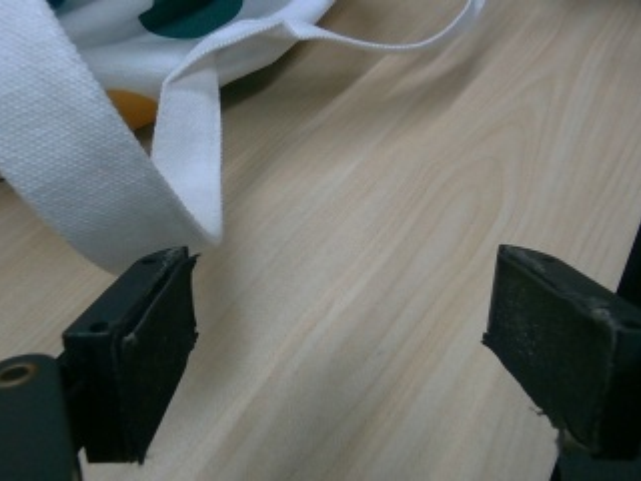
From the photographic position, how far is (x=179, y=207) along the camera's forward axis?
9.5 centimetres

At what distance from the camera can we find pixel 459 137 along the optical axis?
207 mm

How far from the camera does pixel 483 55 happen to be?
247 mm

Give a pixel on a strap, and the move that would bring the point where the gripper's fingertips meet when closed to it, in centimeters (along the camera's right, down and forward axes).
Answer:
(55, 151), offset (-5.7, -2.4, -3.3)

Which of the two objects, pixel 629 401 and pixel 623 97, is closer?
pixel 629 401

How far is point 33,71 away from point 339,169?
0.422 ft

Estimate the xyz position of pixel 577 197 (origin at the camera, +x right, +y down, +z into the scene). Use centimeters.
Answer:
(11.1, -1.9, 19.0)

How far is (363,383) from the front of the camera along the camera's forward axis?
139 mm

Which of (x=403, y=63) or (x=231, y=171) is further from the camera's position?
(x=403, y=63)

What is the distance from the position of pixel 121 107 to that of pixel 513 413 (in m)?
0.168

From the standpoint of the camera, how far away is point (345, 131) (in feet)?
0.671

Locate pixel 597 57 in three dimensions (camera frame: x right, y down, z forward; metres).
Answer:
(0.158, -0.105, 0.250)

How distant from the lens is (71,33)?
0.150 meters

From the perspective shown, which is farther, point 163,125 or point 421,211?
point 421,211

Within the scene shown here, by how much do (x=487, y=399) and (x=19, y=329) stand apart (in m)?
0.155

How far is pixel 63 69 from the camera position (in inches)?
3.07

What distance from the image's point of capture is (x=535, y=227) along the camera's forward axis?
0.179 meters

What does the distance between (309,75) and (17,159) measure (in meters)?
0.173
